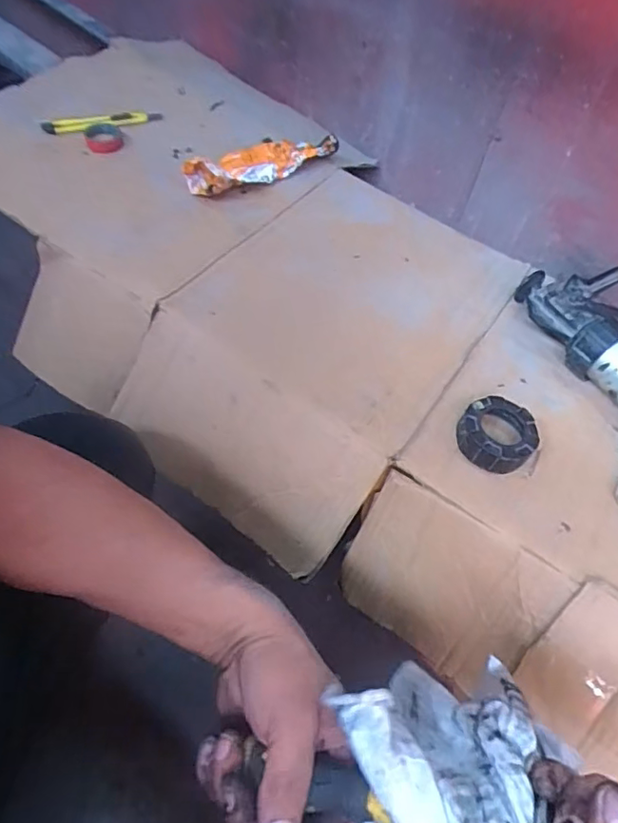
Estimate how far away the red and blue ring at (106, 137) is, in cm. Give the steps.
Opposite edges: (84, 138), (124, 138)
Actual span: about 4.8 cm
Span in pixels = 124 - 84 = 40 px
Focal length: about 540 px
Depth = focal length * actual span / span in pixels = 540 * 4.8 / 40 = 64.8 cm
